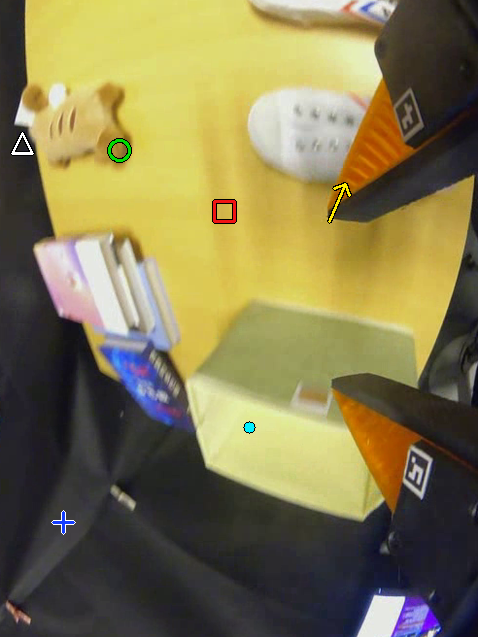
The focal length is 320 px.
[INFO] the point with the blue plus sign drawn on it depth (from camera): 78.4 cm.
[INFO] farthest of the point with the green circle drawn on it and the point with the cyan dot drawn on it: The point with the cyan dot drawn on it.
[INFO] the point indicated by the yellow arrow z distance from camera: 12.5 cm.
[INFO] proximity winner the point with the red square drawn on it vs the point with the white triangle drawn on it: The point with the red square drawn on it.
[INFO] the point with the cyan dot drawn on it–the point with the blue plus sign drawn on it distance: 94.6 cm.
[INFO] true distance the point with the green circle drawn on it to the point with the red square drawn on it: 19.0 cm.
